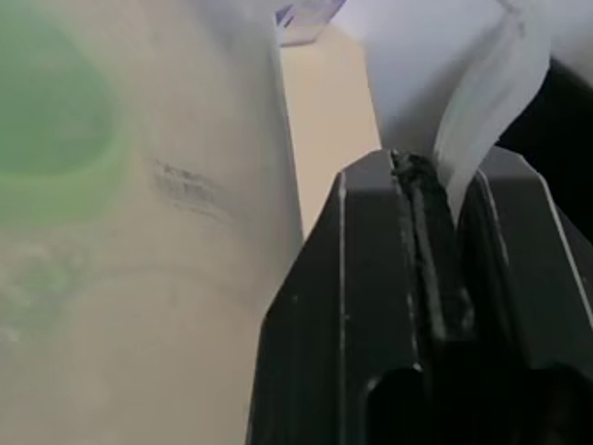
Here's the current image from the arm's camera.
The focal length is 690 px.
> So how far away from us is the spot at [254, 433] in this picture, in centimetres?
roughly 5.9 centimetres
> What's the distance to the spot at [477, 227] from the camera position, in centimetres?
roughly 6.6 centimetres
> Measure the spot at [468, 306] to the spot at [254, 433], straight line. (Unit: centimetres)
roughly 2.2 centimetres
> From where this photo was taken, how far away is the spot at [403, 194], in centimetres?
roughly 7.1 centimetres
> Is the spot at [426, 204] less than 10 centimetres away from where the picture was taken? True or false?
true
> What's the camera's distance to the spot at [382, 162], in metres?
roughly 0.076 metres
